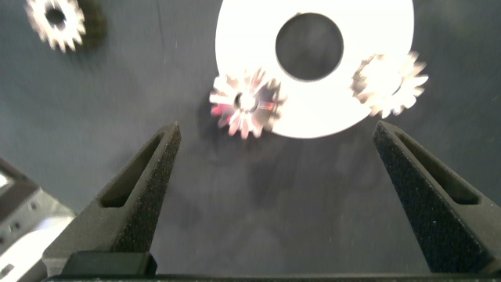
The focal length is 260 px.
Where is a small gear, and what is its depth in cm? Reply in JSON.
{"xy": [387, 84], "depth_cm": 16.0}
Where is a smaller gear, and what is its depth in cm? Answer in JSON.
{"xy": [56, 15], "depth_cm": 18.6}
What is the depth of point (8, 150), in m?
0.25
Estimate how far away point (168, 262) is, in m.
0.29
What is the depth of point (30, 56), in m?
0.21
